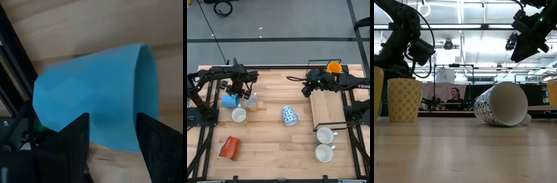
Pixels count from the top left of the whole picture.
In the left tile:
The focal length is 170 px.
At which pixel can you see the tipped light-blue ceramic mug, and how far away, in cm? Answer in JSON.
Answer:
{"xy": [99, 96], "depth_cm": 11.2}

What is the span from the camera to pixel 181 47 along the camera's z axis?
143 mm

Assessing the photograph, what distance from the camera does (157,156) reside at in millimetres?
75

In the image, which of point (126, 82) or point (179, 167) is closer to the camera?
point (179, 167)

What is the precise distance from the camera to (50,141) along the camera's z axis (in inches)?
2.64

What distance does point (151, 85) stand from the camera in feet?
0.506

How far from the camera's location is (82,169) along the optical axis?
0.267ft

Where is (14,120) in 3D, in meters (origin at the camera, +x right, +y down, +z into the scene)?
(-0.123, 0.046, 0.268)

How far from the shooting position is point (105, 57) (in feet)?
0.395

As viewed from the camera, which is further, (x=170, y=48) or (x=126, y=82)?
(x=170, y=48)

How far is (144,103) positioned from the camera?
15.4 centimetres

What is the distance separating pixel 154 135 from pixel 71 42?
0.459ft

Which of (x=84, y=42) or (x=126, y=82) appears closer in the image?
(x=126, y=82)

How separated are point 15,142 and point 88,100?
0.226 m

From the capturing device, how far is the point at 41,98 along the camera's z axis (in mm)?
152

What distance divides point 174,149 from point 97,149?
8.76 inches

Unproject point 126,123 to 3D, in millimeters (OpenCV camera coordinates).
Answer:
(23, 20, 104)

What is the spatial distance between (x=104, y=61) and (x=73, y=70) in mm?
28
